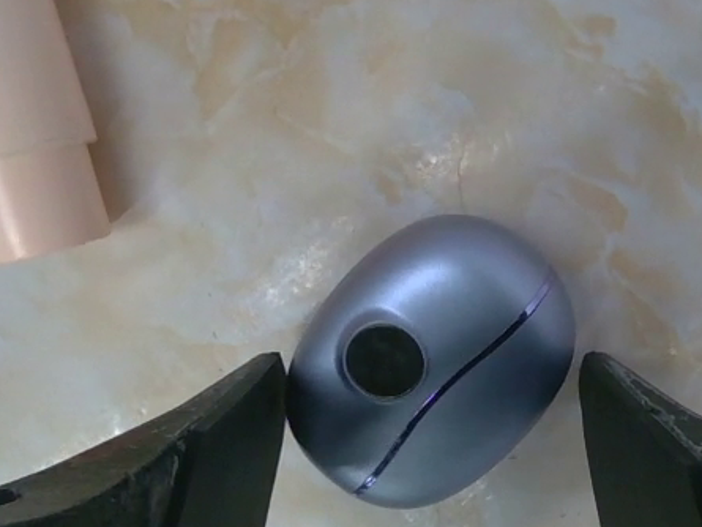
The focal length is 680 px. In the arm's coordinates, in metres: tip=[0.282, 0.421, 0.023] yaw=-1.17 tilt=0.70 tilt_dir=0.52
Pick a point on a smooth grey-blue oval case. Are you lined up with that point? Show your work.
Smooth grey-blue oval case: pixel (429, 365)
Where the gripper would land if lowered straight down: (433, 368)
Error right in the image ~ 0.002 m
Error up in the image ~ 0.008 m
Image right, in the arm's axes = (cos(yaw), sin(yaw)) = (cos(-1.17), sin(-1.17)) = (0.390, -0.921)
Image up, in the arm's axes = (-sin(yaw), cos(yaw)) = (0.921, 0.390)
Move = error right * image right + error up * image up = 0.002 * (0.390, -0.921) + 0.008 * (0.921, 0.390) = (0.008, 0.001) m
Target = tip + move = (0.282, 0.421) + (0.008, 0.001) = (0.290, 0.422) m
Distance to move = sqrt(0.008**2 + 0.001**2) = 0.008 m
Lined up (within 0.02 m)? 0.008 < 0.02, so yes
